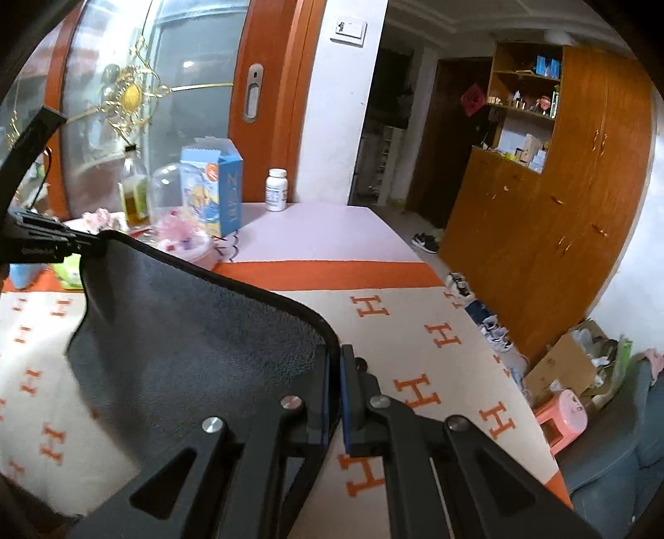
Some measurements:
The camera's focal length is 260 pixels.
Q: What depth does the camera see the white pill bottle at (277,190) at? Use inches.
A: 22.5
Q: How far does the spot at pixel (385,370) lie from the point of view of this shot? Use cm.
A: 28.4
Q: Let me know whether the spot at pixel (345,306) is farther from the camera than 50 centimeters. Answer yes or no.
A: no
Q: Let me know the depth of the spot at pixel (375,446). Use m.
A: 0.063
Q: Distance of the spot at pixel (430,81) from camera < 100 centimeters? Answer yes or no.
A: no
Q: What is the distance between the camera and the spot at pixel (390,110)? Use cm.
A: 257.3
